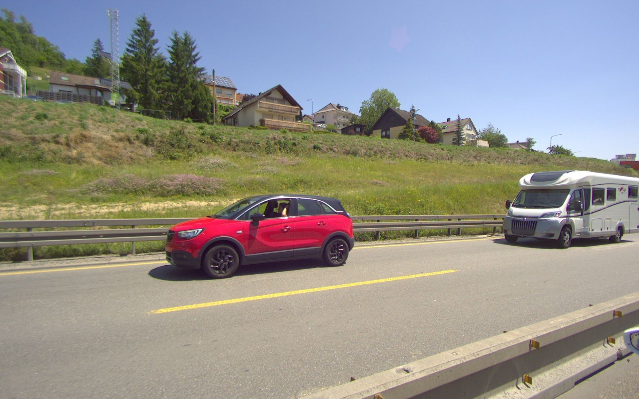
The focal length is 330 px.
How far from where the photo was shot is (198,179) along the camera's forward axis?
19240 millimetres

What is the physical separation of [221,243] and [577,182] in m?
12.9

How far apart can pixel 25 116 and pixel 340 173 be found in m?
25.7

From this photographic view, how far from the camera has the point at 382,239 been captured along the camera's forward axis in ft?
36.9

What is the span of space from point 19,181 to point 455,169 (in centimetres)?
4017

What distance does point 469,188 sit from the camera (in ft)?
78.2

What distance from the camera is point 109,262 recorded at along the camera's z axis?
717 cm

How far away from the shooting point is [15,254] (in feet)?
23.9

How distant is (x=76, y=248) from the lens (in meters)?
7.94

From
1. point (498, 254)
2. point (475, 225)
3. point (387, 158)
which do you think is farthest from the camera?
point (387, 158)

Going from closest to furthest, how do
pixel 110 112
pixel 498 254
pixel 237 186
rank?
pixel 498 254 → pixel 237 186 → pixel 110 112

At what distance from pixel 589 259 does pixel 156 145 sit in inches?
1236

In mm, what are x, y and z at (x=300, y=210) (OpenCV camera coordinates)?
(-519, 211, 7862)

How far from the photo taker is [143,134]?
29750 millimetres

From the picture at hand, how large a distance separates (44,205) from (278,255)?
40.4ft

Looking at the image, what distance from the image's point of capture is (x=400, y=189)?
19834mm

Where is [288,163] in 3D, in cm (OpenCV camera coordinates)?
(-329, -361, 3196)

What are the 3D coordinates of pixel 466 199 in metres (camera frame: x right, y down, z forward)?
(9.90, -0.20, 22.45)

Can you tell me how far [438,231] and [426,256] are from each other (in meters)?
6.23

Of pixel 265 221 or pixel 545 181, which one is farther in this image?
pixel 545 181

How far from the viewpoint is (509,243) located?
11.7 m

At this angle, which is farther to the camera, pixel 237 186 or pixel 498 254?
pixel 237 186

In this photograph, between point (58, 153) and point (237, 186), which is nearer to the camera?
point (237, 186)
